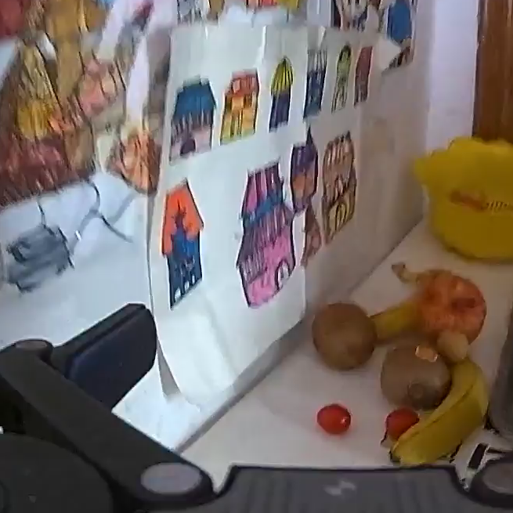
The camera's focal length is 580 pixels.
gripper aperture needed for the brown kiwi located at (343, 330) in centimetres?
5.6 centimeters
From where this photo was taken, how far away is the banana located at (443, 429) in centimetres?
39.7 centimeters
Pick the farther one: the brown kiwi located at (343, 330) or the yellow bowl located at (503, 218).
the yellow bowl
